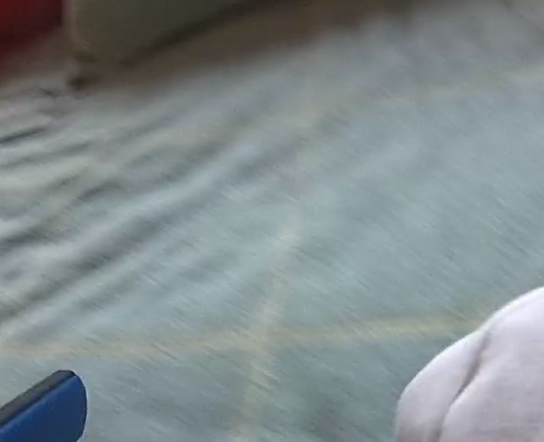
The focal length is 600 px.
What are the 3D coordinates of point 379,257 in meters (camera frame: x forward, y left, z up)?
(0.242, -0.044, -0.015)

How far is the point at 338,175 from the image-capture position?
11.40 inches

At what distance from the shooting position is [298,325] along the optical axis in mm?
231

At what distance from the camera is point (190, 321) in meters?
0.253

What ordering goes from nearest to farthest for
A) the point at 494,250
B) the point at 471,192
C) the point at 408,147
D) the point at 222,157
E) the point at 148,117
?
the point at 494,250
the point at 471,192
the point at 408,147
the point at 222,157
the point at 148,117

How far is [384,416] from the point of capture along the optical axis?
0.621 feet

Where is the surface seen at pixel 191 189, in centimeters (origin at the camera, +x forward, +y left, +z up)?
(32.8, 4.4, 1.7)

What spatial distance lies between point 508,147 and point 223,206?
144mm

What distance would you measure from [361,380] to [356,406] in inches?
0.39

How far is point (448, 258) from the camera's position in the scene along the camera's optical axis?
8.95 inches

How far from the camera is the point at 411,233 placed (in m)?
0.245

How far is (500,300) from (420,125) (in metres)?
0.119

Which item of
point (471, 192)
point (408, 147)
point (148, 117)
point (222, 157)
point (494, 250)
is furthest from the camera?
point (148, 117)

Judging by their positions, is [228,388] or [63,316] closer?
[228,388]

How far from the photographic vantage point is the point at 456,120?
0.942 ft

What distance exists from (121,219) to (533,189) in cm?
21.7

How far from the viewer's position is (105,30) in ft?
1.658

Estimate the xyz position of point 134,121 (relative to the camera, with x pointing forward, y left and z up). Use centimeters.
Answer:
(41.1, 9.6, 7.0)

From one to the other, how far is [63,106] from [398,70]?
0.952 ft

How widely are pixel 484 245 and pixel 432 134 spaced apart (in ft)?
0.268

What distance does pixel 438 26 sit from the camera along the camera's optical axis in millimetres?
360

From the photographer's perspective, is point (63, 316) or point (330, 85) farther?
point (330, 85)

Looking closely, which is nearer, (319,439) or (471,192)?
(319,439)
